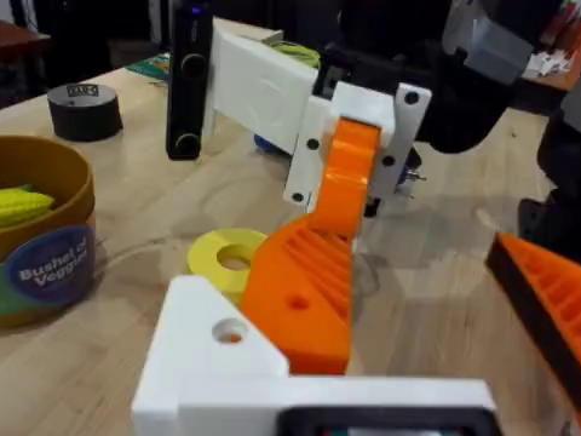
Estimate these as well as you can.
Which would the camera see as farther away: the spot at pixel (x=130, y=108) or the white holder located at (x=214, y=355)? Answer: For the spot at pixel (x=130, y=108) versus the white holder located at (x=214, y=355), the deeper object is the spot at pixel (x=130, y=108).
Check whether the distance from the camera to the yellow disc located at (x=226, y=257) is below 17 cm. Answer: No.
Work out how far the orange-brown bucket located at (x=49, y=259) is from the camera's viewpoint. I need it in centimeters. Round it. Answer: The orange-brown bucket located at (x=49, y=259) lies at roughly 30 cm from the camera.
Next: depth of the spot at pixel (x=461, y=207) minus depth of the spot at pixel (x=122, y=268). I need it in centimeters. Round it. Answer: With the spot at pixel (x=122, y=268) set to zero depth, the spot at pixel (x=461, y=207) sits at 15 cm.
What's the straight distance from the yellow disc located at (x=226, y=257) over to the orange-brown bucket located at (x=49, y=259)? I need it in centimeters. Round it. Answer: The yellow disc located at (x=226, y=257) and the orange-brown bucket located at (x=49, y=259) are 16 cm apart.
